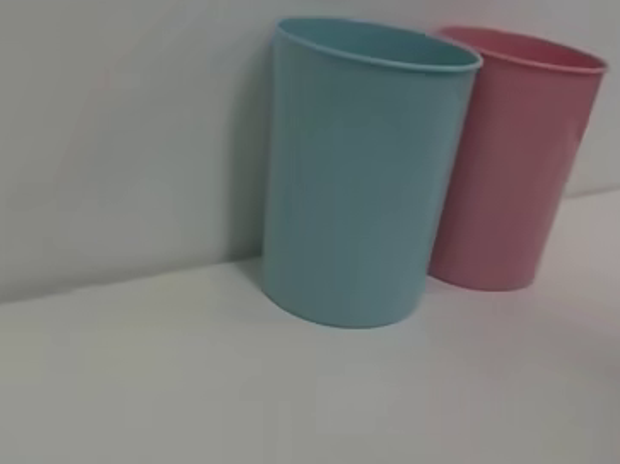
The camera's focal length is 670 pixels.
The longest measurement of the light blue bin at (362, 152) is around 267 mm.
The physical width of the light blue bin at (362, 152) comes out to 143 mm.
